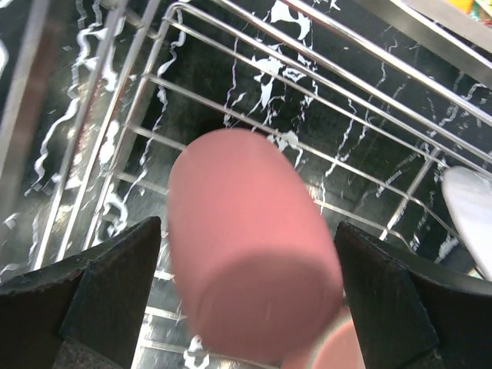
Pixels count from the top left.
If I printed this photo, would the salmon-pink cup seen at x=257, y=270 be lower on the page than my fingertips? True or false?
true
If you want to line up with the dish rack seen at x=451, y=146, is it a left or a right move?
right
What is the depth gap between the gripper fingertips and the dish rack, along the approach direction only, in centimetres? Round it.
10
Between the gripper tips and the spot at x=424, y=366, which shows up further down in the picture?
the spot at x=424, y=366
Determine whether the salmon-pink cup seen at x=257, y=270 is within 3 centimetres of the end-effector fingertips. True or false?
false
